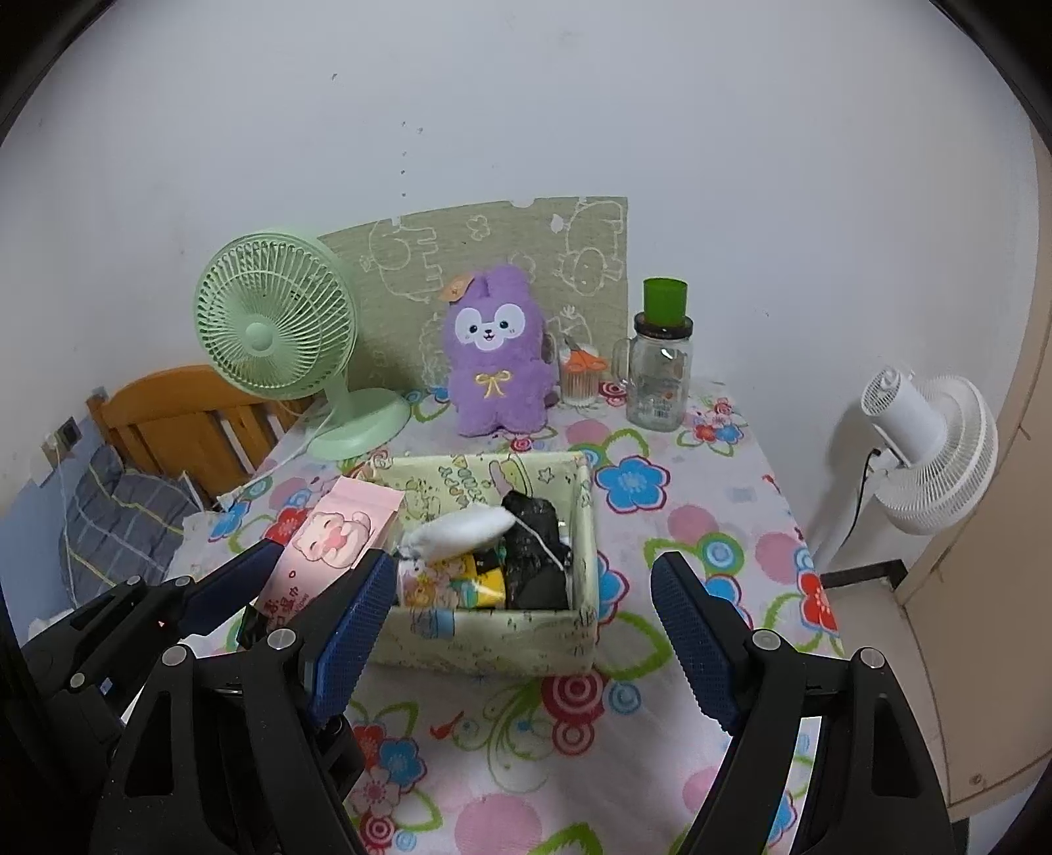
the purple plush distance from lens = 49.7 cm
width across the purple plush = 12.4 cm
Distance (the purple plush @ (x=502, y=381), the box @ (x=477, y=642)) = 33.4 cm
the box camera range = 23.3 cm
